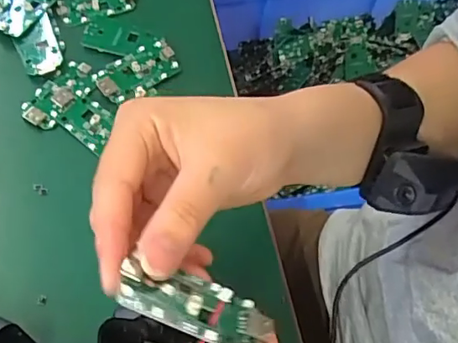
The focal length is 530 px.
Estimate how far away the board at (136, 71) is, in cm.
39.2
